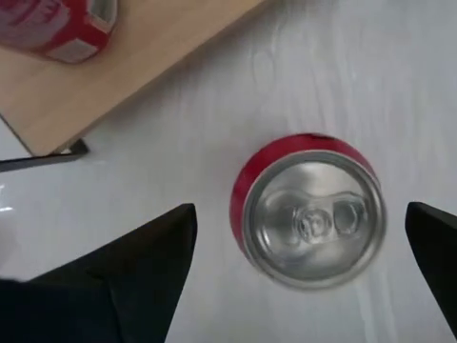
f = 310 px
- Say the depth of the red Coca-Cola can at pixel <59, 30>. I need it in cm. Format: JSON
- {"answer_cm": 12.9}
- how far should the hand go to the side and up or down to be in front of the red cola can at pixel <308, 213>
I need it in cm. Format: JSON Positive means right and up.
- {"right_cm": 0.3, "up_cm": 0.2}
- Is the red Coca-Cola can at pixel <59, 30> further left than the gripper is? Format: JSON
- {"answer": true}
